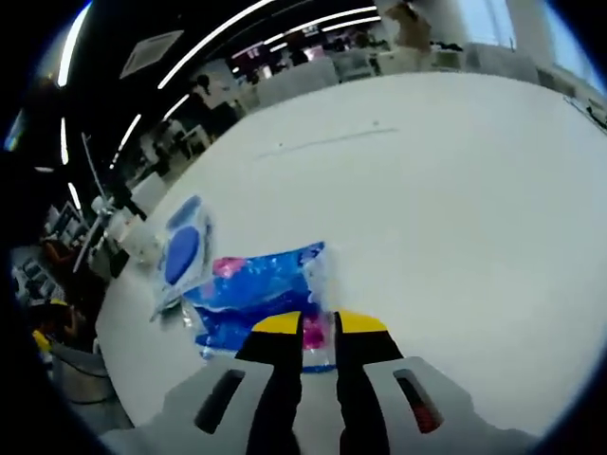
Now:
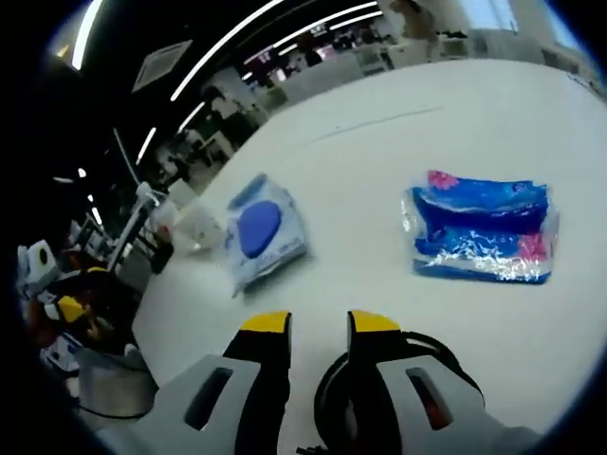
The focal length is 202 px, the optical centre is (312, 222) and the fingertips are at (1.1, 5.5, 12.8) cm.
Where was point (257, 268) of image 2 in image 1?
[166, 299]
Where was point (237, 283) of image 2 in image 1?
[155, 309]
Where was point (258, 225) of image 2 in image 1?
[180, 252]
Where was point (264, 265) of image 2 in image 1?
[170, 298]
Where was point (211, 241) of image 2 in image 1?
[150, 259]
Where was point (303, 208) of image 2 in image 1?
[219, 235]
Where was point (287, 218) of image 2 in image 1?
[200, 251]
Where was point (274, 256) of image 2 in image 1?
[179, 291]
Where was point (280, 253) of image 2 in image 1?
[182, 290]
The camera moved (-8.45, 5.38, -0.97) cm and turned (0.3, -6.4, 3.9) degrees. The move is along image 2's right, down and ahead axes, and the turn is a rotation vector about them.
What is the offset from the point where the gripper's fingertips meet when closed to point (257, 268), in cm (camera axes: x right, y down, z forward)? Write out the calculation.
In image 1: (166, 299)
Lens distortion: too large to triangulate
Estimated depth: about 21.8 cm
Right of the camera: about -6.2 cm
Down from the camera: about 5.2 cm
From the fingertips = (right, down, depth) - fingertips = (-6.2, 5.2, 21.8) - (1.1, 5.5, 12.8) = (-7.3, -0.3, 9.0) cm
If I closed now, would that point be between the fingertips? no
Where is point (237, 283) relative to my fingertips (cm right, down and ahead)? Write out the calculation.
In image 1: (155, 309)
Lens distortion: too large to triangulate
Estimated depth: about 21.6 cm
Right of the camera: about -8.8 cm
Down from the camera: about 7.2 cm
From the fingertips = (right, down, depth) - fingertips = (-8.8, 7.2, 21.6) - (1.1, 5.5, 12.8) = (-9.9, 1.7, 8.8) cm
If I closed now, would that point be between the fingertips? no
